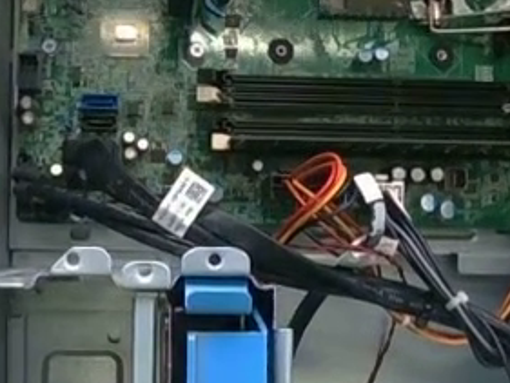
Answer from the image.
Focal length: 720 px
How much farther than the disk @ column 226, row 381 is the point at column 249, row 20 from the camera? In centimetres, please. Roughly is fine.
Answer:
15 cm
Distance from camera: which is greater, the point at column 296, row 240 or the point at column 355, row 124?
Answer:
the point at column 355, row 124
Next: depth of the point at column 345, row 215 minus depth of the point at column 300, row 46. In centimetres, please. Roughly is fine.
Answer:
-5 cm
